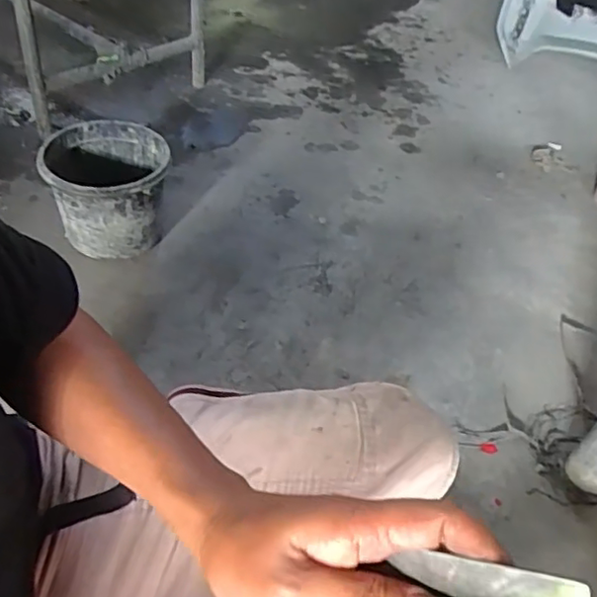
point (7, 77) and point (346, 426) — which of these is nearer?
point (346, 426)

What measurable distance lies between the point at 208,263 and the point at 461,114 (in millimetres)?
975

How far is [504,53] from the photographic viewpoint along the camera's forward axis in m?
1.946

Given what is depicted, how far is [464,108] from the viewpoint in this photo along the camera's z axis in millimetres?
1802

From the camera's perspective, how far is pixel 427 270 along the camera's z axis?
1260mm

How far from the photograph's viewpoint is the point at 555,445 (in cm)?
100.7

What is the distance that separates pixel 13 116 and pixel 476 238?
1157 mm

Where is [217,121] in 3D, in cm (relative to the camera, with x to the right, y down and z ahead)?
(-21.2, -46.8, 161.5)

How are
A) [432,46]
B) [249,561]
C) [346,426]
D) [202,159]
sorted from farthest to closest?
[432,46]
[202,159]
[346,426]
[249,561]

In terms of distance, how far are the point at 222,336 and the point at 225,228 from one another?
313 millimetres

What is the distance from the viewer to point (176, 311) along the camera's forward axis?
110.0cm

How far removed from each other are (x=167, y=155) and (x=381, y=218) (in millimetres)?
500

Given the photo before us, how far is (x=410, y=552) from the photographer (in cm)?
28.2

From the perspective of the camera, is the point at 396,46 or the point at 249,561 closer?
the point at 249,561

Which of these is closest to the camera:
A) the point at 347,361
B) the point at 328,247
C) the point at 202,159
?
the point at 347,361

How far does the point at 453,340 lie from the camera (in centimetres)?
114.3

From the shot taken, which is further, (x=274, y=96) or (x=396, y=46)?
(x=396, y=46)

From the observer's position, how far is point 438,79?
192.9 cm

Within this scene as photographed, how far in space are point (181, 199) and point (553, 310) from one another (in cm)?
80.6

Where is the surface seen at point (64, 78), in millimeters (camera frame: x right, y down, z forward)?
(-542, -510, 1420)

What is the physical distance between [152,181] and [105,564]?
0.737 meters

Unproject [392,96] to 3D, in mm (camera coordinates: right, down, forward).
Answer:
(279, -598, 1813)

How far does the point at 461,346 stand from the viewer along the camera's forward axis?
1.135 metres
